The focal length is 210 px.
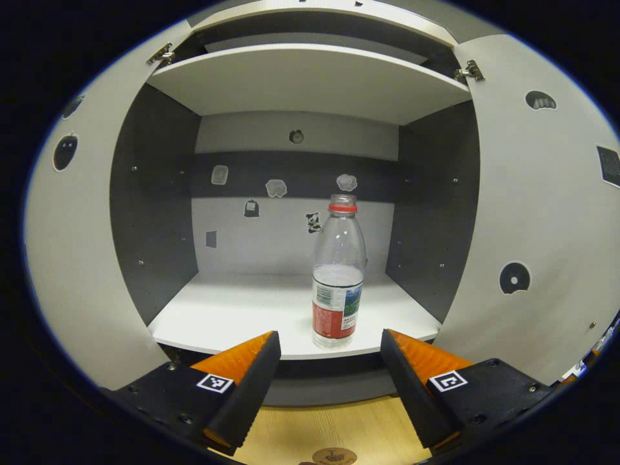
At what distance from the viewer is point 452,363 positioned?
2.76 inches

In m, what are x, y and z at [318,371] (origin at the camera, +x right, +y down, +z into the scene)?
(0.008, 0.344, 0.358)

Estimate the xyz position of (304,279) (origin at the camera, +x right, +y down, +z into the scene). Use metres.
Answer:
(-0.014, 0.128, 0.479)

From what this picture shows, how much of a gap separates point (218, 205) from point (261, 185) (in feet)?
0.380

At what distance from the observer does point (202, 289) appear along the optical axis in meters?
0.389

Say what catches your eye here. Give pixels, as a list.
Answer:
- clear plastic bottle (338, 278)

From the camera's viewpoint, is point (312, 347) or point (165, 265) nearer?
point (312, 347)

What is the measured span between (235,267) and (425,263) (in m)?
0.431

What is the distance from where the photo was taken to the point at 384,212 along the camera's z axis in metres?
0.484

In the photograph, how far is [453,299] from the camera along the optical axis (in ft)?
0.835

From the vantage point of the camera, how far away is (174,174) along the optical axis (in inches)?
13.30

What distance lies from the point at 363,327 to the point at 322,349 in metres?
0.088

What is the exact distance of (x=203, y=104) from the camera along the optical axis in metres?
0.330

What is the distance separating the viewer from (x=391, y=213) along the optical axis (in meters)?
0.485

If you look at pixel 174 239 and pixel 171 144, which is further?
pixel 174 239

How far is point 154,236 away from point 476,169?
52.1cm

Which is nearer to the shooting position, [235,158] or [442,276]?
[442,276]

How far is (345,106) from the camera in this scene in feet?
1.224
